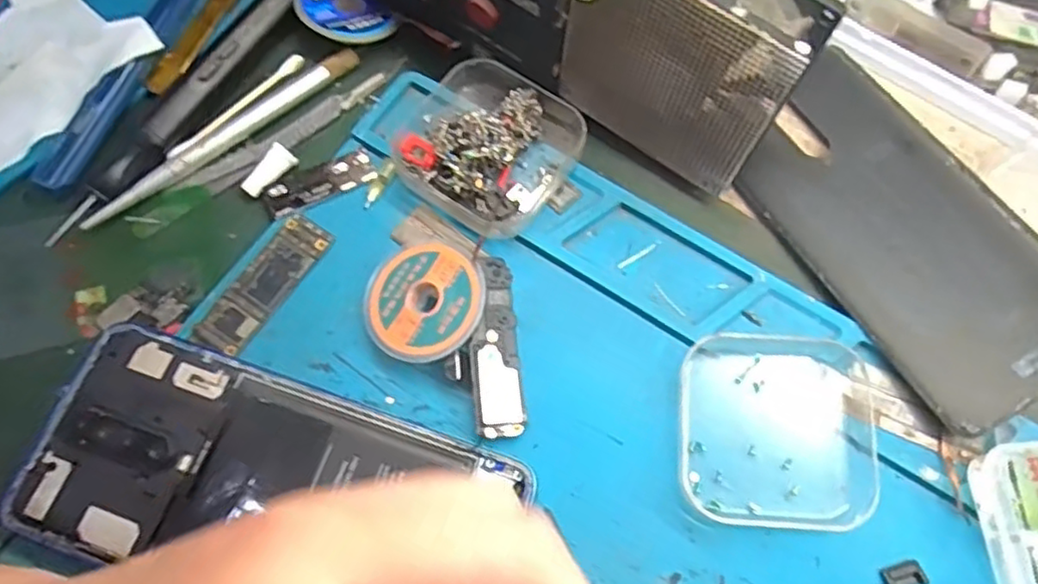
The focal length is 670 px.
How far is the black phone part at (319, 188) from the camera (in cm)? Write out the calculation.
Opposite edges: (263, 203), (372, 161)
Real span ≈ 4.7 cm
Span in pixels = √((372 − 263)² + (203 − 161)²) = 117 px
Distance from the camera = focal length × real span ÷ span in pixels = 670 × 4.7 ÷ 117 = 26.9 cm
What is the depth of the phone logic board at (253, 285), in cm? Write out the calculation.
Opposite edges: (316, 224), (211, 347)
Real span ≈ 6.1 cm
Span in pixels = √((316 − 211)² + (347 − 224)²) = 162 px
Distance from the camera = focal length × real span ÷ span in pixels = 670 × 6.1 ÷ 162 = 25.2 cm
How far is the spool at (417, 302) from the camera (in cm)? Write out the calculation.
Opposite edges: (425, 241), (425, 363)
Real span ≈ 4.4 cm
Span in pixels = 363 − 241 = 122 px
Distance from the camera = focal length × real span ÷ span in pixels = 670 × 4.4 ÷ 122 = 24.2 cm
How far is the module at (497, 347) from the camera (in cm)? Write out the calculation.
Opposite edges: (483, 256), (501, 438)
Real span ≈ 6.7 cm
Span in pixels = √((501 − 483)² + (438 − 256)²) = 183 px
Distance from the camera = focal length × real span ÷ span in pixels = 670 × 6.7 ÷ 183 = 24.5 cm
